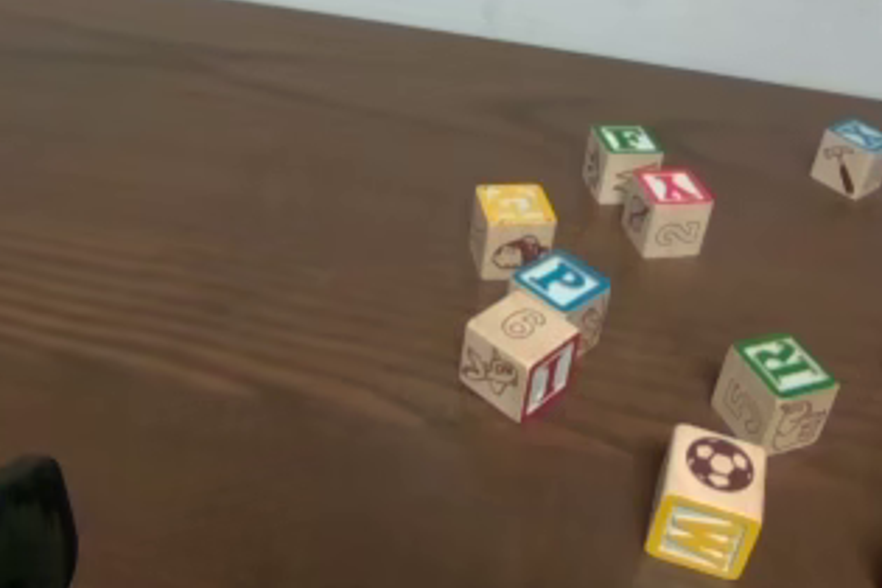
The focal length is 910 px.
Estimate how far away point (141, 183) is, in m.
0.42
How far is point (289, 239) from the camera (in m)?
0.40
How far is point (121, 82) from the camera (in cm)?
50.4
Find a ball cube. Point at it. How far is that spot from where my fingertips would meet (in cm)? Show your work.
Where the fingertips would meet: pixel (497, 510), depth ≈ 9.5 cm
Ball cube: pixel (774, 385), depth ≈ 31.5 cm
Ahead = object depth - fingertip depth = 31.5 - 9.5 = 22.0 cm
Right of the fingertips ≈ 9.4 cm
Down from the fingertips ≈ 3.5 cm
Distance = √(ahead² + right² + down²) = √(22.0² + 9.4² + 3.5²) = 24.2 cm
